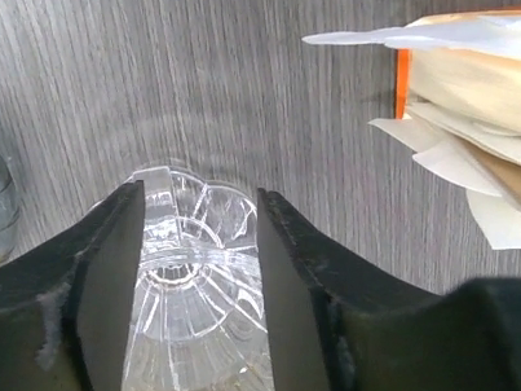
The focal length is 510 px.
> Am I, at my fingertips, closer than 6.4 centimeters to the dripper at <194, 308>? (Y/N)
N
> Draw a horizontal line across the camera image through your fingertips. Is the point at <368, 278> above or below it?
below
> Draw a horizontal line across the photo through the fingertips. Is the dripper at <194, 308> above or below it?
below
